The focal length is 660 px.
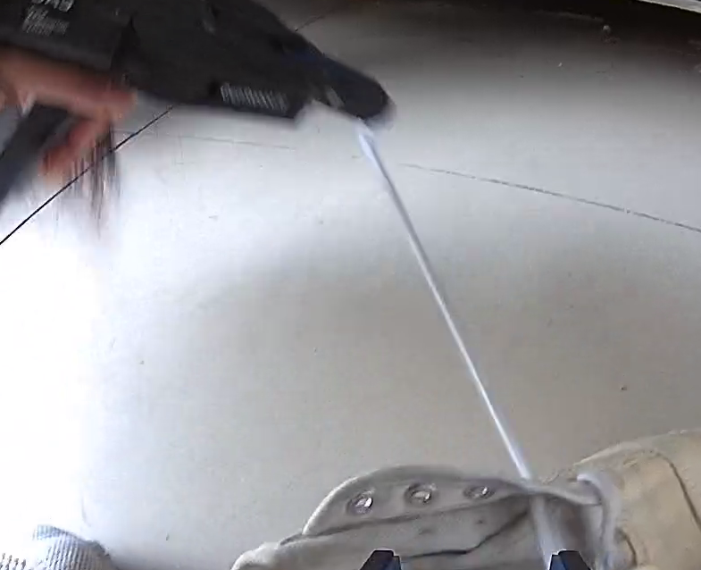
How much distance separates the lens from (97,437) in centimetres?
30.8

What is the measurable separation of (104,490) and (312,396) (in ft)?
0.356

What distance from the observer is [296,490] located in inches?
10.65

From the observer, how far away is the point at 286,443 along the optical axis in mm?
290

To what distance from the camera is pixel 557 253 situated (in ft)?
1.209

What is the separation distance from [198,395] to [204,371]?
0.015 m

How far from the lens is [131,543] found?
26.2 cm

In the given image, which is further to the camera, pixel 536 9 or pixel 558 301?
pixel 536 9

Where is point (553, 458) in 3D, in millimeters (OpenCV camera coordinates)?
(85, 73, 266)

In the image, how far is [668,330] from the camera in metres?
0.313

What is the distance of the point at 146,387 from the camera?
12.89 inches

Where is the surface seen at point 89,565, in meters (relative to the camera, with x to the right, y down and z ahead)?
(-0.109, 0.104, 0.234)

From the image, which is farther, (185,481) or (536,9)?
(536,9)

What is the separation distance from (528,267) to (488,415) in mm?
108

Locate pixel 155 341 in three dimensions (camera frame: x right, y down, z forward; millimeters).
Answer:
(-106, 27, 350)

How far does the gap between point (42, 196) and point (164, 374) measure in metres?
0.235

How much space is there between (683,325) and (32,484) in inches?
13.41

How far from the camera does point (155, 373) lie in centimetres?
33.4

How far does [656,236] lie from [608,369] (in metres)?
0.117

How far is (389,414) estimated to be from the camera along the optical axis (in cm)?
29.4

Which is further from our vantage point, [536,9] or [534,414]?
[536,9]
